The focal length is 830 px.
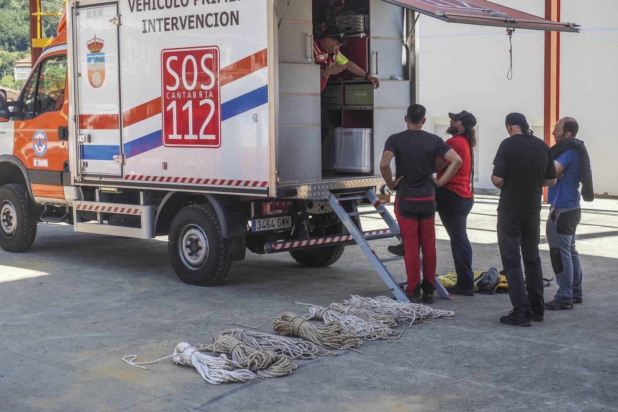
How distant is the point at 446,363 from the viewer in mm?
5883

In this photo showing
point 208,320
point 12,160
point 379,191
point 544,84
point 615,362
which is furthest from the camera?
point 544,84

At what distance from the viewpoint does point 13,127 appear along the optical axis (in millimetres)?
10633

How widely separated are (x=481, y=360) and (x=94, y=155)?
5.40m

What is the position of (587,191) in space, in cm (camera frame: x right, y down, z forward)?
(252, -13, 747)

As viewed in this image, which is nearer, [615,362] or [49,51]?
[615,362]

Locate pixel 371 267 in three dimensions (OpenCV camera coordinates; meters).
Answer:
(0.74, 0.72, 9.73)

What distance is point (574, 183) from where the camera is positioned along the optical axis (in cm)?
738

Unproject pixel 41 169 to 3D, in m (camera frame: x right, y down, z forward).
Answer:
(-3.32, -0.45, 10.24)

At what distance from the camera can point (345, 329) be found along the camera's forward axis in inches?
260

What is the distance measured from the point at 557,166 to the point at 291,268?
3.66m

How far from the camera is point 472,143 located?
8.12m

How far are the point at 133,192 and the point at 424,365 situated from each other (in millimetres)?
4727

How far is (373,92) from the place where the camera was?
9.00m

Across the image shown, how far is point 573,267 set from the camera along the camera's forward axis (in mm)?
7645

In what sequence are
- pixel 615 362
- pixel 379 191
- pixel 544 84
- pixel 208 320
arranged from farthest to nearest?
pixel 544 84
pixel 379 191
pixel 208 320
pixel 615 362

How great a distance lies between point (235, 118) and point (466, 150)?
2260 millimetres

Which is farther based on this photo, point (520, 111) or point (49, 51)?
point (520, 111)

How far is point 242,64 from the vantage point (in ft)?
26.0

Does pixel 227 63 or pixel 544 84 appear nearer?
pixel 227 63

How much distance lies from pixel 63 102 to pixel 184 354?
198 inches

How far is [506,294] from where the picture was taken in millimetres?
8148

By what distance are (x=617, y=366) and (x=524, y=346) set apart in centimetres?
72
